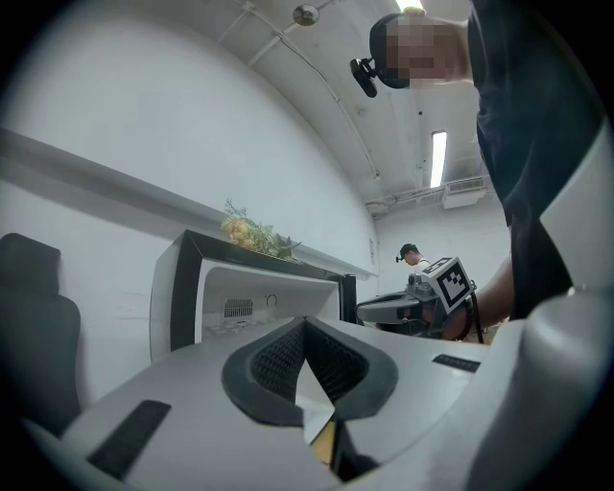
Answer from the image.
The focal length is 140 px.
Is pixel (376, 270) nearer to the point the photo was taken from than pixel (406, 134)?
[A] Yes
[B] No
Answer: B
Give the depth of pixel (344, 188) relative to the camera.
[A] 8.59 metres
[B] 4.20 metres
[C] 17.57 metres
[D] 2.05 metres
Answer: D
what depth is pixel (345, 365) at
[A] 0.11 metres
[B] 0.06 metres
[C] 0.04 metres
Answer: B
